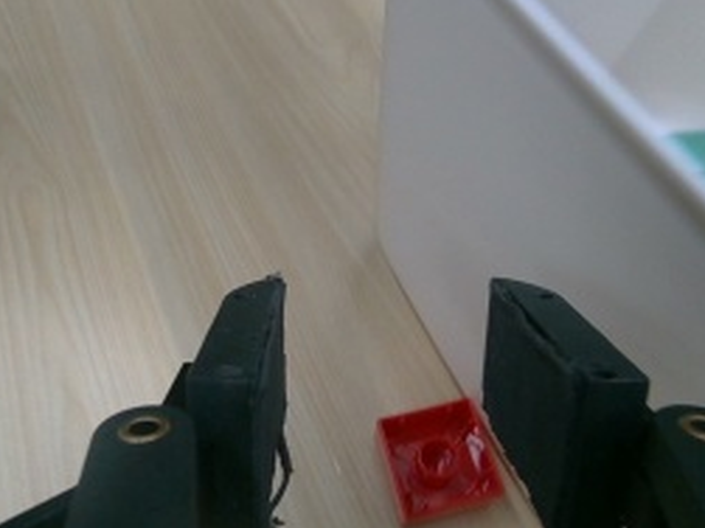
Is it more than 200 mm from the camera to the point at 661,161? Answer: Nope
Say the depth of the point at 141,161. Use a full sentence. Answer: From the viewpoint of this photo, the point at 141,161 is 279 mm away.
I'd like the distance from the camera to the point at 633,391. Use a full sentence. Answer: Seen from the camera, the point at 633,391 lies at a depth of 67 mm.
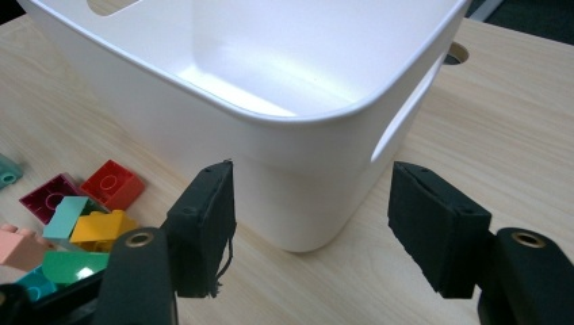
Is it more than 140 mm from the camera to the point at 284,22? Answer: Yep
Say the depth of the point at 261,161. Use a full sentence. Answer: From the viewpoint of this photo, the point at 261,161 is 97 mm away.
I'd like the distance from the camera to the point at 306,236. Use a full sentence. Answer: Seen from the camera, the point at 306,236 lies at a depth of 176 mm.
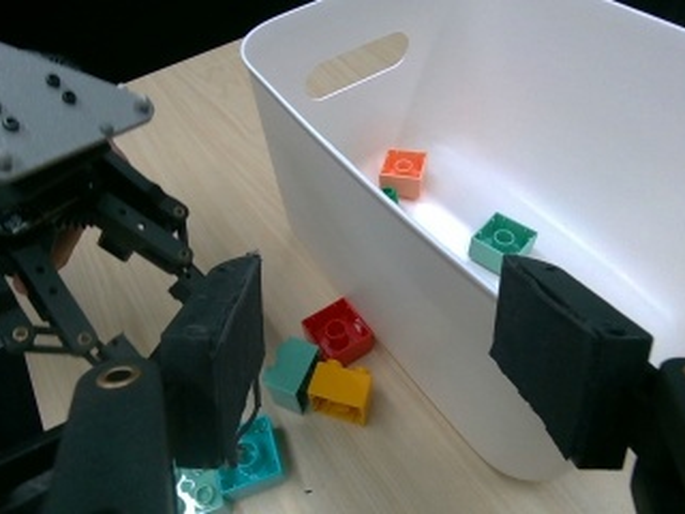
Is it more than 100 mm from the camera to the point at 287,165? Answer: Yep
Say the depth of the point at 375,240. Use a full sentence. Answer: From the viewpoint of this photo, the point at 375,240 is 197 mm away.
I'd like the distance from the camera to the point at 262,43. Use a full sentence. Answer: Seen from the camera, the point at 262,43 lies at a depth of 256 mm.
